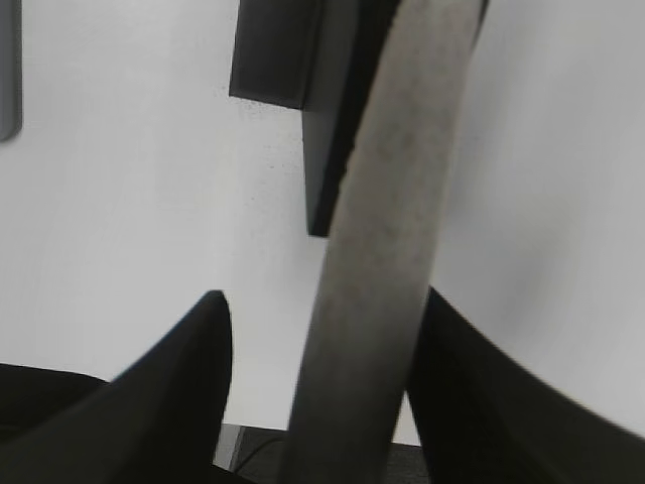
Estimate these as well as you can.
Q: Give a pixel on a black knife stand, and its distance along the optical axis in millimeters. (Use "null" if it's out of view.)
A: <293, 61>, 197 mm
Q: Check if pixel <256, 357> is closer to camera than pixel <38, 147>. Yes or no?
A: no
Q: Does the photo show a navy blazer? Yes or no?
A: no
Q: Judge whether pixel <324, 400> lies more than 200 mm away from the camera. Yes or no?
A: no
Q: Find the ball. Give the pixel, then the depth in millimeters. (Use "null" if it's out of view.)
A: null
